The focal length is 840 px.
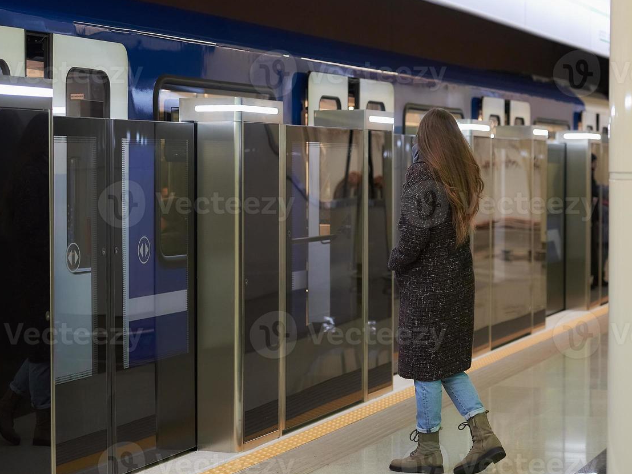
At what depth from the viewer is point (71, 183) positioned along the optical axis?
3.77m

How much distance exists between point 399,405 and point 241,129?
2.05 m

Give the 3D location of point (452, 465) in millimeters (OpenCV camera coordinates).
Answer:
(666, 1114, 4144)

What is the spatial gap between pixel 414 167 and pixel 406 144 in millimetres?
2199

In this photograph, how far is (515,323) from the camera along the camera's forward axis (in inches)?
292

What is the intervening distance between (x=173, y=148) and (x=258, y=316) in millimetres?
990

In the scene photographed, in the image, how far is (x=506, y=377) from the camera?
5.98 meters

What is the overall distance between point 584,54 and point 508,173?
4682 mm

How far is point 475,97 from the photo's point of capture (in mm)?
8320

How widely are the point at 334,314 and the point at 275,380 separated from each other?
0.69 metres

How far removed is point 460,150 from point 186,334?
5.55ft

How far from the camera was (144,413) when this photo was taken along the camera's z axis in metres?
4.15

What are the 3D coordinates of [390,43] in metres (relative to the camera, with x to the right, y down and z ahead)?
(0.61, -1.60, 6.92)

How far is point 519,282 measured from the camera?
7.46 meters

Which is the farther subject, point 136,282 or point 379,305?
point 379,305

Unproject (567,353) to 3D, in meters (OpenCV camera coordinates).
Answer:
(2.03, 0.94, 6.84)

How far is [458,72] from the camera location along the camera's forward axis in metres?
8.14

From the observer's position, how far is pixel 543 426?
4799mm

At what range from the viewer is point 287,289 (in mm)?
4658

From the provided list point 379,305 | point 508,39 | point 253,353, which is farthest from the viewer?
point 508,39

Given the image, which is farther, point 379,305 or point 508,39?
point 508,39

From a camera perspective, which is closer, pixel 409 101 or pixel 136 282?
pixel 136 282

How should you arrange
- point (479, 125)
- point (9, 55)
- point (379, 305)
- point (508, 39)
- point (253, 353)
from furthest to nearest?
point (508, 39), point (479, 125), point (379, 305), point (253, 353), point (9, 55)
